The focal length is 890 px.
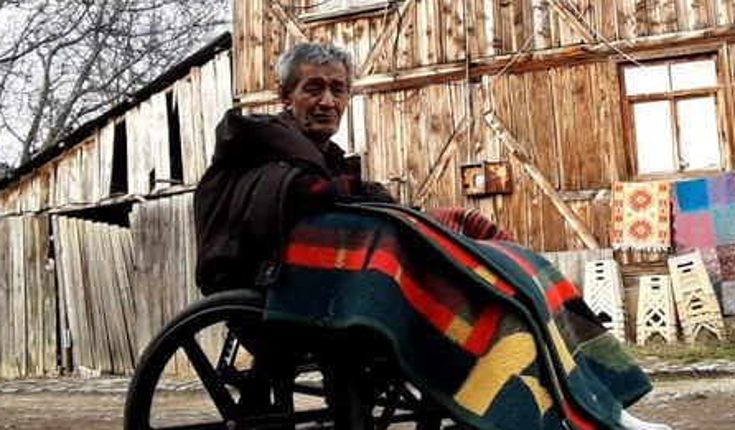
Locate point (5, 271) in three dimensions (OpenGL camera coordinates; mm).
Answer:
(-4972, -752, -13399)

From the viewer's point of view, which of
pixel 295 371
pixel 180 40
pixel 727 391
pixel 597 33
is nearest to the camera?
pixel 295 371

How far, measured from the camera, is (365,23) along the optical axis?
39.1ft

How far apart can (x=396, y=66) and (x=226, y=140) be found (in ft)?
30.0

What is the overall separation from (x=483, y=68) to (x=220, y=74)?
3.94 m

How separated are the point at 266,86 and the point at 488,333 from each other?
415 inches

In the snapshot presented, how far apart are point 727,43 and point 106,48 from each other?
511 inches

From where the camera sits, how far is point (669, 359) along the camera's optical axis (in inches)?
326

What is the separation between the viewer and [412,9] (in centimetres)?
1157

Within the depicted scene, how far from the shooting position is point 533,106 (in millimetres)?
10717

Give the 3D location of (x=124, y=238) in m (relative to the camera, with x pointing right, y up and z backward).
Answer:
(-3.14, -0.28, -12.36)

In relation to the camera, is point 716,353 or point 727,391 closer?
point 727,391

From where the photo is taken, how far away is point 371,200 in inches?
103

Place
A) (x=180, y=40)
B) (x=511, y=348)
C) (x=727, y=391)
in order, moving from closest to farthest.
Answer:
1. (x=511, y=348)
2. (x=727, y=391)
3. (x=180, y=40)

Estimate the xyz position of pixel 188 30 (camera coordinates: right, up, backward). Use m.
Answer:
(-3.93, 4.14, -20.48)

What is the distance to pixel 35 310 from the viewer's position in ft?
43.0

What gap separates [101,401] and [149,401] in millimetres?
6534

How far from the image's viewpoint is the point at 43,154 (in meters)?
13.6

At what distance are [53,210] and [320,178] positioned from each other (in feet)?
39.2

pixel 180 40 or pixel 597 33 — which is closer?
pixel 597 33

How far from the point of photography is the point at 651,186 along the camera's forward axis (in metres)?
9.91

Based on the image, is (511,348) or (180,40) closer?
(511,348)

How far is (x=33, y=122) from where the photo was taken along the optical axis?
18103mm
